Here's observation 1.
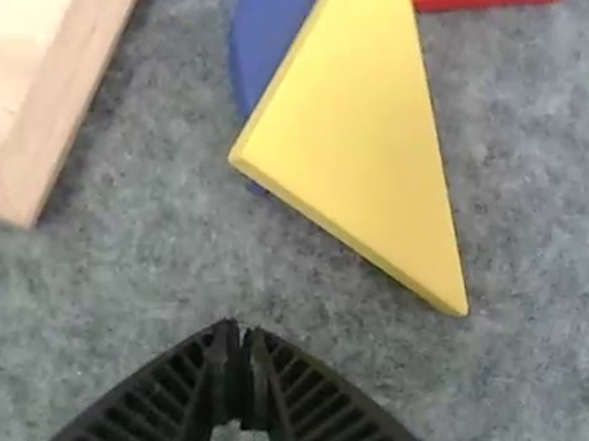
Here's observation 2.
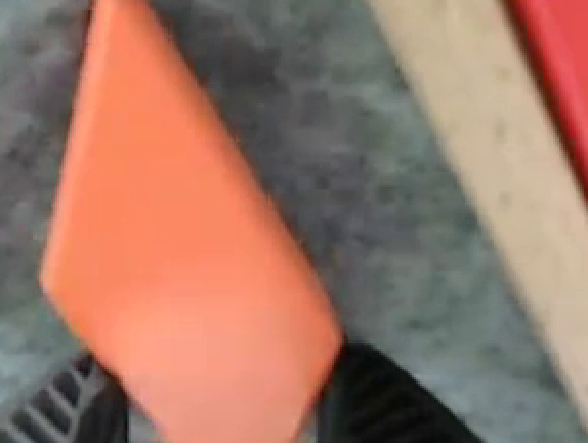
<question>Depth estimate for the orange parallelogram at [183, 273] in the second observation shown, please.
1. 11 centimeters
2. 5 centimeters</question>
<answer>1</answer>
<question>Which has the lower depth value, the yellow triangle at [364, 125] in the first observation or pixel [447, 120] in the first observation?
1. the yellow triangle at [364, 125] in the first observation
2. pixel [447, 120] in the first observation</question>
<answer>1</answer>
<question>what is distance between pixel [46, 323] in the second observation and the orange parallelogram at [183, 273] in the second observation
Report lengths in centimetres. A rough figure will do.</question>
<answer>3 centimeters</answer>
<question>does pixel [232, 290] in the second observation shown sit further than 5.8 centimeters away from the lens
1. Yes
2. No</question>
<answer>1</answer>
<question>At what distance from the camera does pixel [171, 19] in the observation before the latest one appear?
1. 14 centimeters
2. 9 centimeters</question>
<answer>1</answer>
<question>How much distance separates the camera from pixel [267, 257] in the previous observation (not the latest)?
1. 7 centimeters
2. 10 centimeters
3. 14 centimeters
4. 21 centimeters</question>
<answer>3</answer>
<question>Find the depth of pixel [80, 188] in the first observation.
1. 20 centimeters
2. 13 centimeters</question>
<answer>2</answer>
